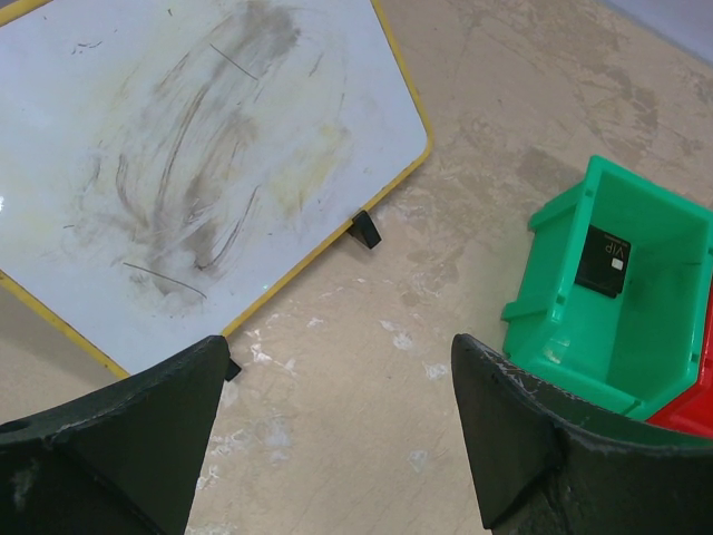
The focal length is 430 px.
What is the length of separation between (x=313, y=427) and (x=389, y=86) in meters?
0.27

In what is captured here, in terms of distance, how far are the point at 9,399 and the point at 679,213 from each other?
51.9 cm

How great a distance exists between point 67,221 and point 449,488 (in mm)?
319

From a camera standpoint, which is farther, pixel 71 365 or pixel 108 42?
pixel 71 365

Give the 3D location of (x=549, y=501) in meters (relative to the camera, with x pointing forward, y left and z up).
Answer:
(0.074, -0.032, -0.040)

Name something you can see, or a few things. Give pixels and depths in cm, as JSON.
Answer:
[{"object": "smudged white board", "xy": [167, 146], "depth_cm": 25.7}, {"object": "black credit card", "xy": [606, 261], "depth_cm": 39.9}]

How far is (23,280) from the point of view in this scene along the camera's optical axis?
0.23 metres

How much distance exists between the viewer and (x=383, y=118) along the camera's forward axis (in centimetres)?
33.7

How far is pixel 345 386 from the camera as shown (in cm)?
33.9

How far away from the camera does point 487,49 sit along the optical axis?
1.435 ft

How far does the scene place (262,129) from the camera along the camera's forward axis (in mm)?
287

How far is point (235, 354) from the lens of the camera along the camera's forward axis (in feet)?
1.08

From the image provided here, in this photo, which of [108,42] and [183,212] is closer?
[108,42]

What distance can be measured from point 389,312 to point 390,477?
0.13 metres

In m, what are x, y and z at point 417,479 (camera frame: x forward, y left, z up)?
(0.332, -0.043, -0.161)

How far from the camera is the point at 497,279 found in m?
0.38

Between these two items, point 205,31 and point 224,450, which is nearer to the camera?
point 205,31

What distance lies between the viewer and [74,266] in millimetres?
244
